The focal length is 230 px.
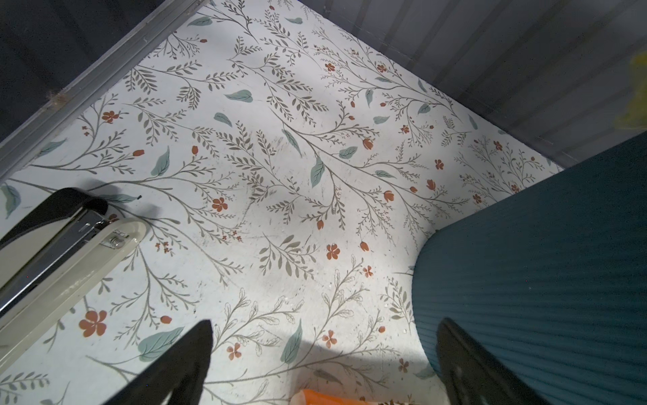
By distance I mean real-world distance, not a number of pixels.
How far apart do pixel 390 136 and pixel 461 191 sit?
0.13 meters

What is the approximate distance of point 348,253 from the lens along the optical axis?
0.842 ft

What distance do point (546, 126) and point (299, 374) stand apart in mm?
553

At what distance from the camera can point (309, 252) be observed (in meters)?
0.24

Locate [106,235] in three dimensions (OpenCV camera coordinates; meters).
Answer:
(-0.161, 0.023, 0.168)

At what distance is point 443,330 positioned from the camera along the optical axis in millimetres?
89

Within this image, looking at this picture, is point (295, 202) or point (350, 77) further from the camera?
point (350, 77)

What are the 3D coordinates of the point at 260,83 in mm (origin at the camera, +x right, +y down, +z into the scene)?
(-83, -145, 297)

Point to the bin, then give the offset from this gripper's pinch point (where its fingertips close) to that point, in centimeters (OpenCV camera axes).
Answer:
(543, 262), offset (14.1, -1.5, 5.1)

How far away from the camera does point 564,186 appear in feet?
0.51

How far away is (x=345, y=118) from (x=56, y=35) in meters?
0.34

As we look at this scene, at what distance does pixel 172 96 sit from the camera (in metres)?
0.26

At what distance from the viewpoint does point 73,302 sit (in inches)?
7.01

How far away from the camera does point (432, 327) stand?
226 mm

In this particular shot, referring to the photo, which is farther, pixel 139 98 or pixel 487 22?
pixel 487 22

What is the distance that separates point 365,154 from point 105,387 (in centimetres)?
32.2

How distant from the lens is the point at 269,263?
229 millimetres

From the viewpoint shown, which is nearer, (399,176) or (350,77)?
(399,176)
